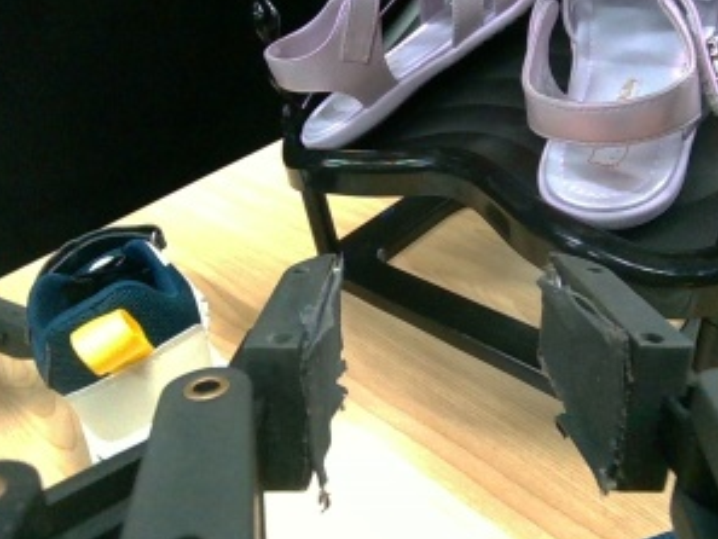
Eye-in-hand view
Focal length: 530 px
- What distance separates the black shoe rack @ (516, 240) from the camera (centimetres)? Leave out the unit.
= 21.3
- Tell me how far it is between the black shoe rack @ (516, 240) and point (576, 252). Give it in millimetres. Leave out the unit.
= 30
